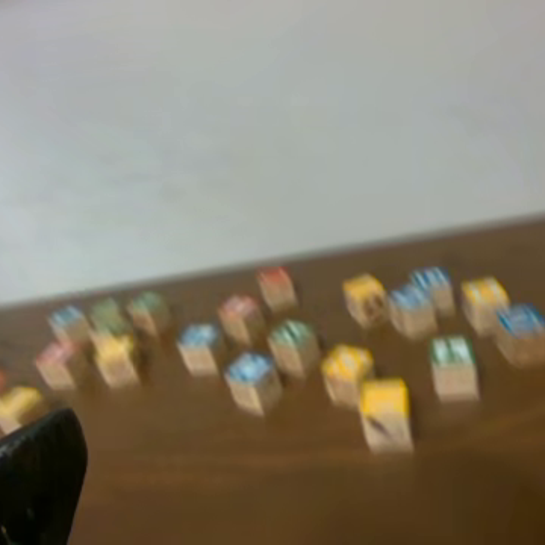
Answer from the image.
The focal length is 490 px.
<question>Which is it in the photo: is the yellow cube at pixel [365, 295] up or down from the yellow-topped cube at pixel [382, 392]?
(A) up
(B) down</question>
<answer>(A) up</answer>
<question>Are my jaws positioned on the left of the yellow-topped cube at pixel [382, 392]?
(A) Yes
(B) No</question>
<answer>(A) Yes</answer>
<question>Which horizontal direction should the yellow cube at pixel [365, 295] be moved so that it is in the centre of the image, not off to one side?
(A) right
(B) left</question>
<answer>(B) left</answer>
